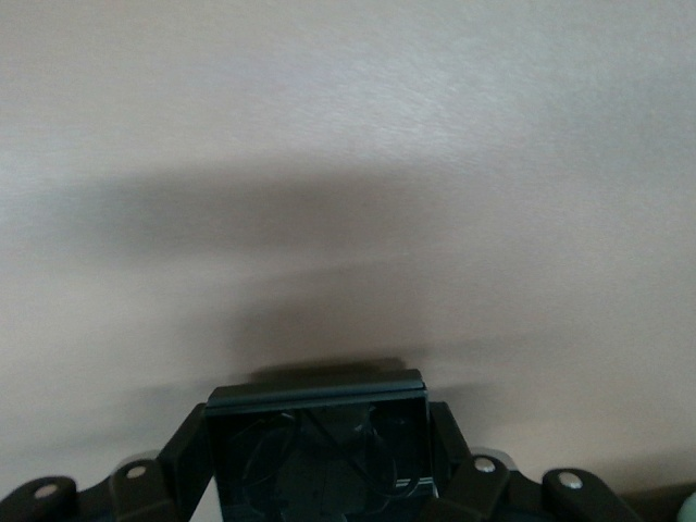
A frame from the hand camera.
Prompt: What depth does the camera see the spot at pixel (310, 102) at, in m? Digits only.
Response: 0.130

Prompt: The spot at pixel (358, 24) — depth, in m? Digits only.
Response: 0.125

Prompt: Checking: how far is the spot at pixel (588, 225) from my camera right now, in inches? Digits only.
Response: 5.5

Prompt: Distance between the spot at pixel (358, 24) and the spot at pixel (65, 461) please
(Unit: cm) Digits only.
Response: 18.9

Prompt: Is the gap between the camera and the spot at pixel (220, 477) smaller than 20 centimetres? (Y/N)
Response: Y.

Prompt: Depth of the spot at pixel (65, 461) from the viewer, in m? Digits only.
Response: 0.161

